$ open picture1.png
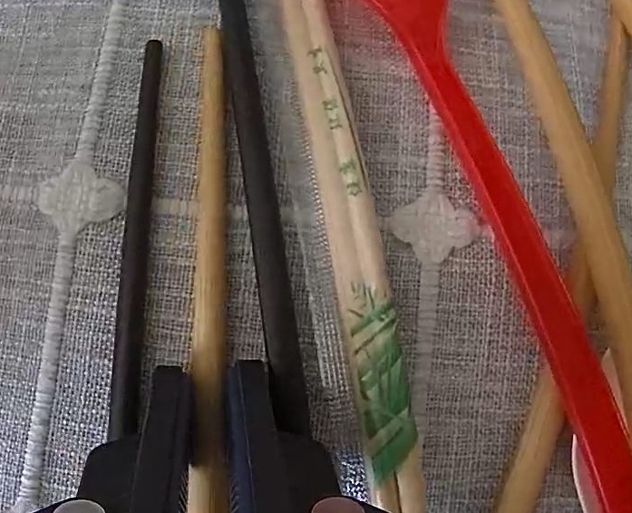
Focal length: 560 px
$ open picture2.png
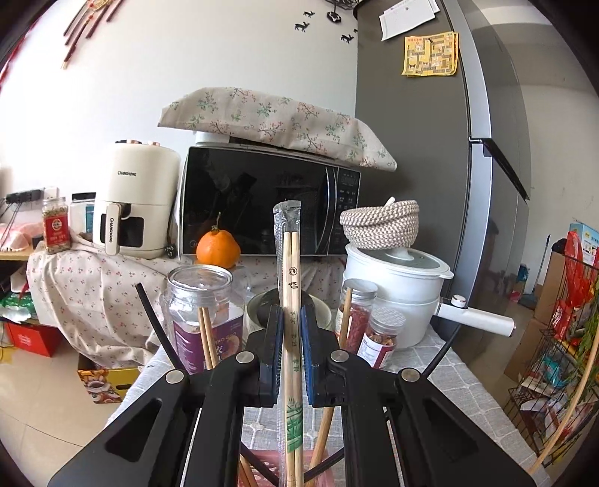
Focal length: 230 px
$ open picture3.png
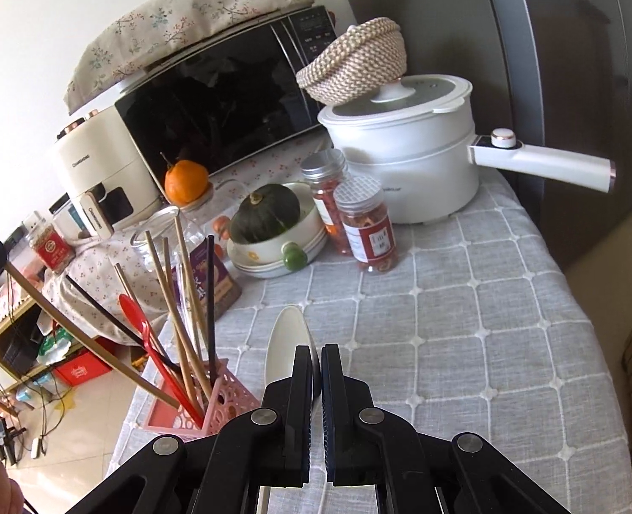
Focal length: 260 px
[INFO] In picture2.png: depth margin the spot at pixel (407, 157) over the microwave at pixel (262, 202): 11.8 cm.
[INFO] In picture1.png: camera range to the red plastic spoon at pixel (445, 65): 13.2 cm.
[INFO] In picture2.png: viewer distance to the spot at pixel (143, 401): 5.0 cm.
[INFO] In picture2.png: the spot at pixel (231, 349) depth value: 29.4 cm.
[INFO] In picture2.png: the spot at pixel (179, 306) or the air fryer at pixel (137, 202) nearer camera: The spot at pixel (179, 306).
